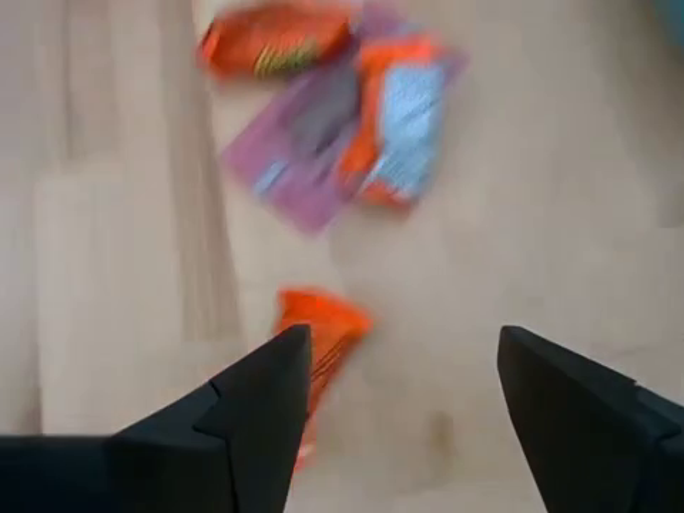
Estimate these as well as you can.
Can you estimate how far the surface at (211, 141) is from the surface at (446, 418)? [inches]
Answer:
Around 6.5 inches.
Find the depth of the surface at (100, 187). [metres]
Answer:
About 0.229 metres.
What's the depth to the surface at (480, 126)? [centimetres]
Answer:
Roughly 21.3 centimetres from the viewpoint.
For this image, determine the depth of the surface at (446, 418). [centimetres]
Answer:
About 18.4 centimetres from the camera.
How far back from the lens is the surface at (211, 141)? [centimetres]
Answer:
Approximately 22.7 centimetres.
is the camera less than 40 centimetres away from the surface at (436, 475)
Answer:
yes
